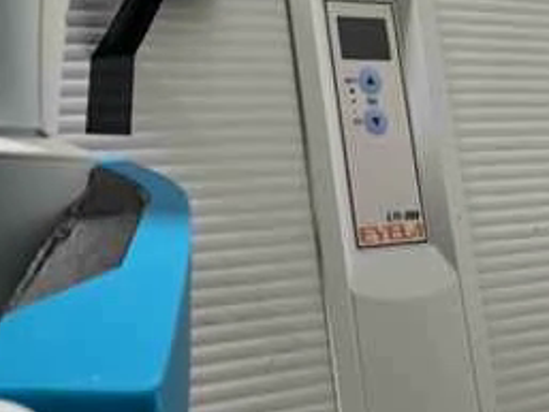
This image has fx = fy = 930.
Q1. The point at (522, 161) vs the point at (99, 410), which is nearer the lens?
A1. the point at (99, 410)

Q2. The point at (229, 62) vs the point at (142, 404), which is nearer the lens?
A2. the point at (142, 404)

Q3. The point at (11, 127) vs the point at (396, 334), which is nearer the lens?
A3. the point at (11, 127)

